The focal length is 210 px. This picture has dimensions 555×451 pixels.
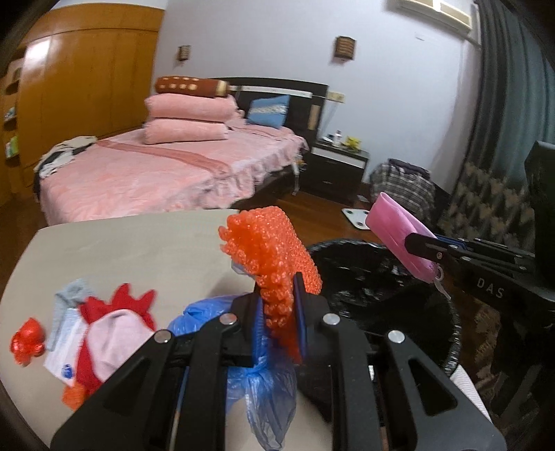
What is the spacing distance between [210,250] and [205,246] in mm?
15

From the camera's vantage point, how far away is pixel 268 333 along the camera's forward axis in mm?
97

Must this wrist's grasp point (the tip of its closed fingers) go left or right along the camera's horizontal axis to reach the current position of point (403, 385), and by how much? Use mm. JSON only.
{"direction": "right", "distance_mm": 36}

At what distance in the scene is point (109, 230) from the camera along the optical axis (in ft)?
1.17

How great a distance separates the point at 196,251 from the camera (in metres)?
0.36

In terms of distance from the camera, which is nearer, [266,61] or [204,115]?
[204,115]

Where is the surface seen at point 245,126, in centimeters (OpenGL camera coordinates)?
(-31.9, 94.6, -181.1)

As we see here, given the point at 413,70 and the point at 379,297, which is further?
the point at 413,70

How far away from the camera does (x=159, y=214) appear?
17.22 inches

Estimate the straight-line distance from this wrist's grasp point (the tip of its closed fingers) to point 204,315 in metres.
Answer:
0.05

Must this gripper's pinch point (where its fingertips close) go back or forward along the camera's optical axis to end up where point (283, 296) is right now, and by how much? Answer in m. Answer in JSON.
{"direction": "back", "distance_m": 0.033}

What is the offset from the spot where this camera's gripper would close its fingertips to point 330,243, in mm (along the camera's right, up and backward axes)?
(99, 5, -272)

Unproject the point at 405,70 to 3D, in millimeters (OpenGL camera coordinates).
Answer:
(1190, 1479, -1331)

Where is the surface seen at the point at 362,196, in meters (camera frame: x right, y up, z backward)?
(0.832, 0.315, -2.021)

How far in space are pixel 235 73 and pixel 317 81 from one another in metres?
0.97

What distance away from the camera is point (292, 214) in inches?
60.83

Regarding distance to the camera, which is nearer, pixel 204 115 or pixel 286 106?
pixel 204 115

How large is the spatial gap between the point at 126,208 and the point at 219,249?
1.325 feet

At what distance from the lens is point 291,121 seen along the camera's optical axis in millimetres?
1931

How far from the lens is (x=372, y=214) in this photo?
0.18m

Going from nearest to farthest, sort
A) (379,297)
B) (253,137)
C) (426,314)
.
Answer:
(426,314) → (379,297) → (253,137)

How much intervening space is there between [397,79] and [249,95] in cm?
154.4

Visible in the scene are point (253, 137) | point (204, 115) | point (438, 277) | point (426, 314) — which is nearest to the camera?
point (438, 277)

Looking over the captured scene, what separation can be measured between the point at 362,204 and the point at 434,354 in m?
1.77

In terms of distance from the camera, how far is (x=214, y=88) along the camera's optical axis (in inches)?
44.37

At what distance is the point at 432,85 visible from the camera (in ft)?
4.19

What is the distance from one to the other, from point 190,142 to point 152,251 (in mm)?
1131
